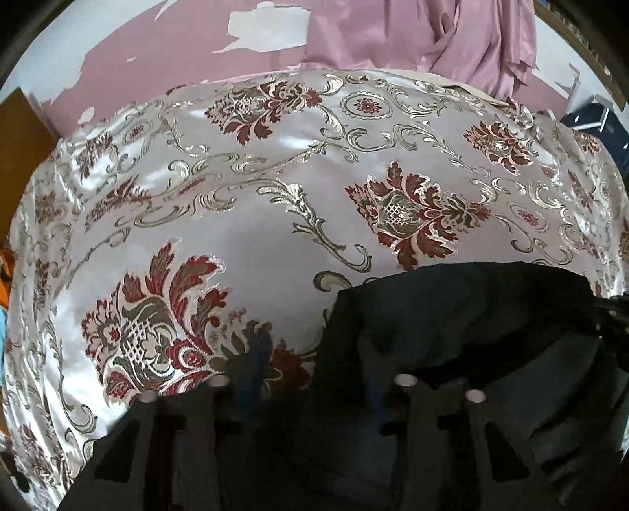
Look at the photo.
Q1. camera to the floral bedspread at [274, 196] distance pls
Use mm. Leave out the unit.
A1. 216

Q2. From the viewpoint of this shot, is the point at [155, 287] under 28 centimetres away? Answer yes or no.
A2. yes

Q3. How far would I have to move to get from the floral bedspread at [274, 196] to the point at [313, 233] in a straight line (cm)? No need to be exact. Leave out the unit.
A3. 5

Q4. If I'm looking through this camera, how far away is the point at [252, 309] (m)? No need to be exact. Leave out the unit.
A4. 0.16

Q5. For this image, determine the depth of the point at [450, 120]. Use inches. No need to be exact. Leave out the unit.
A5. 13

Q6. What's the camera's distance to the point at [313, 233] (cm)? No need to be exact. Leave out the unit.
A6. 20

